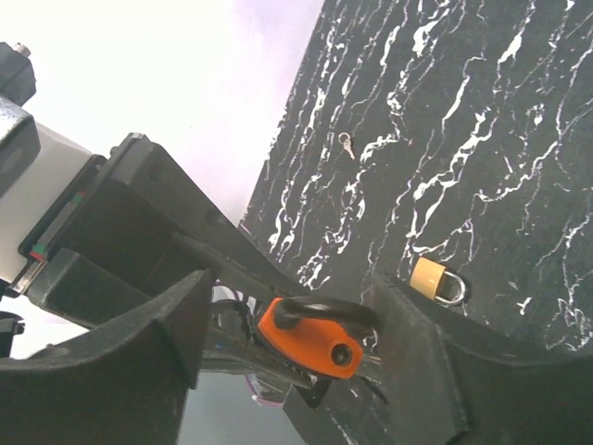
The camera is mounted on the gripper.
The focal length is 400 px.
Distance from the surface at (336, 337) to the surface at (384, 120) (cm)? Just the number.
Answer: 40.3
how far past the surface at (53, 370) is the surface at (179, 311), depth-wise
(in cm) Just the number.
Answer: 5.4
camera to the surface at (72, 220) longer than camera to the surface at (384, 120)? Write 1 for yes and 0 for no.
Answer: 0
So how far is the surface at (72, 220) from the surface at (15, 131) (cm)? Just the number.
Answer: 4.3
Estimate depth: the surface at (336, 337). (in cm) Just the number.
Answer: 15.8
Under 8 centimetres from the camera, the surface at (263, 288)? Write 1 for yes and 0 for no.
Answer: 0
